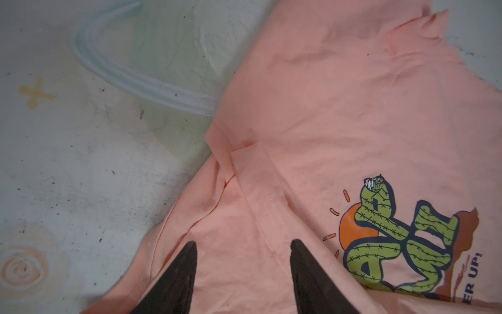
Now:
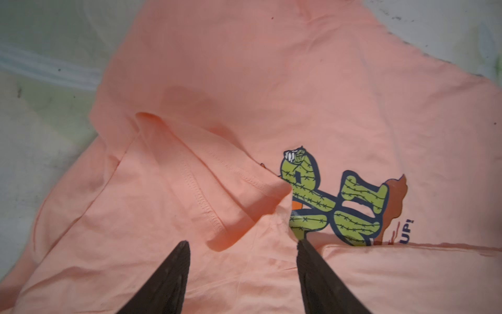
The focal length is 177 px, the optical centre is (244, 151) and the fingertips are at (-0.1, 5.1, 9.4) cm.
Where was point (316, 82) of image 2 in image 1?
[397, 113]
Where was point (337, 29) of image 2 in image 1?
[422, 65]
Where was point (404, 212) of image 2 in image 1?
[474, 245]
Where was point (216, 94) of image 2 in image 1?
[308, 123]
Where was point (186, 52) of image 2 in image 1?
[286, 85]
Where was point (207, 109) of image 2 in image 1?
[299, 137]
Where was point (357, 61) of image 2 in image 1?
[436, 95]
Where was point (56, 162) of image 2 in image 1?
[166, 180]
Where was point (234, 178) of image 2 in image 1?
[318, 202]
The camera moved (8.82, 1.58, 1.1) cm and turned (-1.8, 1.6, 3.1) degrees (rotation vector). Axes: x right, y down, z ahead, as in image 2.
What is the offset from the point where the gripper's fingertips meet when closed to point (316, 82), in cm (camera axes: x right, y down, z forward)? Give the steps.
Match in image 1: (397, 113)
Lens distortion: small
Corrected for the turn = (397, 113) rotated by (1.8, -1.6, -3.1) degrees = (387, 100)
Parallax in x = 387 − 316 = 71 px
Pixels from centre = 387 − 244 = 143 px
Depth = (focal length × move right − pixels from centre × move ahead) ÷ parallax = (177 × 8.82 − 143 × 1.1) ÷ 71 = (1561.14 − 157.3) ÷ 71 = 1403.84 ÷ 71 = 19.8 cm
Right of the camera ≈ 8.0 cm
Down from the camera ≈ -7.3 cm
Offset = (right, down, depth) − fingertips = (8.0, -7.3, 19.8) − (-0.1, 5.1, 9.4) = (8.1, -12.4, 10.4) cm
Is that point where the fingertips would close? no
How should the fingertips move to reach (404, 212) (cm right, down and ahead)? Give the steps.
Match in image 1: (474, 245)
Lens distortion: small
Corrected for the turn = (474, 245) rotated by (1.8, -1.6, -3.1) degrees = (462, 223)
Parallax in x = 462 − 404 = 58 px
Pixels from centre = 462 − 244 = 218 px
Depth = (focal length × move right − pixels from centre × move ahead) ÷ parallax = (177 × 8.82 − 218 × 1.1) ÷ 58 = (1561.14 − 239.8) ÷ 58 = 1321.34 ÷ 58 = 22.8 cm
Right of the camera ≈ 20.7 cm
Down from the camera ≈ 7.4 cm
Offset = (right, down, depth) − fingertips = (20.7, 7.4, 22.8) − (-0.1, 5.1, 9.4) = (20.8, 2.3, 13.4) cm
Is that point where the fingertips would close? no
